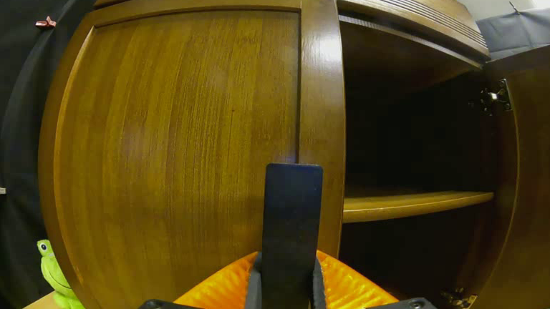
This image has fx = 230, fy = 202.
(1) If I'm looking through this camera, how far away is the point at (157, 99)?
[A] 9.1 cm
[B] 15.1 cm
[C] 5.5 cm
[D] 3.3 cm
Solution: [B]
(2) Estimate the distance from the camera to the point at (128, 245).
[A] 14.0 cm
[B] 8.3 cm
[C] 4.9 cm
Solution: [A]
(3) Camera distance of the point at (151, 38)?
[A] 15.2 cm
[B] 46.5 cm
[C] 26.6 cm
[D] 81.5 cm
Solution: [A]
